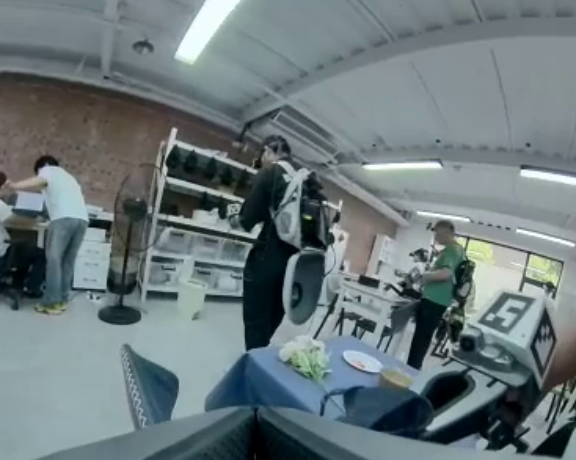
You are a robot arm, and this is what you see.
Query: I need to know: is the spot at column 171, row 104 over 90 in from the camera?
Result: Yes.
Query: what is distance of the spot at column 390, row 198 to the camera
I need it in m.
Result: Depth: 5.764 m.
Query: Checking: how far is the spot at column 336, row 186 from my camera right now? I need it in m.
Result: The camera is 5.282 m from the spot at column 336, row 186.
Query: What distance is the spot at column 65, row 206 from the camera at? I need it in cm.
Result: The camera is 151.9 cm from the spot at column 65, row 206.
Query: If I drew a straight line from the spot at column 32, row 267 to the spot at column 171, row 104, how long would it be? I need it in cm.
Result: Estimated: 272.4 cm.
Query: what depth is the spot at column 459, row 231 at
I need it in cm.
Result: The camera is 592.4 cm from the spot at column 459, row 231.
